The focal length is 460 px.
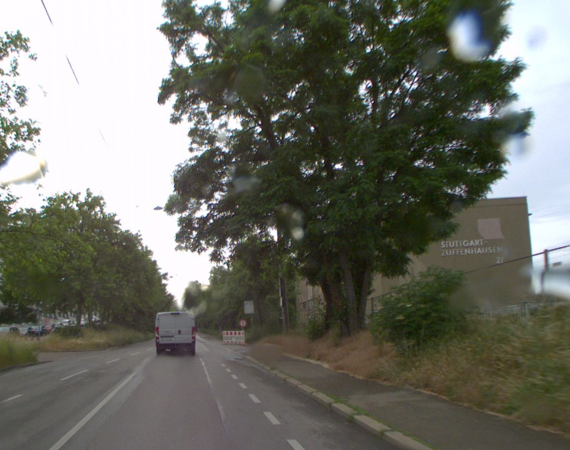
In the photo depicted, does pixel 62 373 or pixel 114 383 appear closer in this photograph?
pixel 114 383

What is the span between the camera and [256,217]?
1613cm

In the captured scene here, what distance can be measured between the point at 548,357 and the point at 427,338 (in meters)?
3.07

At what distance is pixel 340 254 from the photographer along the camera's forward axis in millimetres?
16779

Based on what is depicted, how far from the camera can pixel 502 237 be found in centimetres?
4146

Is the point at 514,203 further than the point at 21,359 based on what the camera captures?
Yes

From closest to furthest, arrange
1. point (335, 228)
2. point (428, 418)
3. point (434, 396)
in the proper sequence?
point (428, 418) < point (434, 396) < point (335, 228)

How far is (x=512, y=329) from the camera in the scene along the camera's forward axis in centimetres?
863

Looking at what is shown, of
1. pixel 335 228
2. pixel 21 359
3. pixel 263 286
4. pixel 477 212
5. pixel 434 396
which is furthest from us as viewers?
pixel 477 212

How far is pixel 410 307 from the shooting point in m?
10.4

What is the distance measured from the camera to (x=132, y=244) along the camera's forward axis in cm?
3984

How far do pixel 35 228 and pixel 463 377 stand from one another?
15.3m

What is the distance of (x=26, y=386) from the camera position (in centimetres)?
1075

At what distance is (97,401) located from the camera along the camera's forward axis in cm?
816

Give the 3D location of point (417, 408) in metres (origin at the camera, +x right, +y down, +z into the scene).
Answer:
(2.02, 2.83, 7.35)

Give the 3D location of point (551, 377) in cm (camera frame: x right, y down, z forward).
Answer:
(329, 195, 644)

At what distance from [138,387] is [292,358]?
819cm

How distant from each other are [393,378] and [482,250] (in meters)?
33.3

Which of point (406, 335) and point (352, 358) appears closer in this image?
point (406, 335)

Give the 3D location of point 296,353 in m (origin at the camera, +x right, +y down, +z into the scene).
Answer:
(0.45, 5.18, 18.83)

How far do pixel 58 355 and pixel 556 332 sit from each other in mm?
23930

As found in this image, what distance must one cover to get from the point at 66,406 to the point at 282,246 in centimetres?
1565

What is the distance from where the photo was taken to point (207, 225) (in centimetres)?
2084
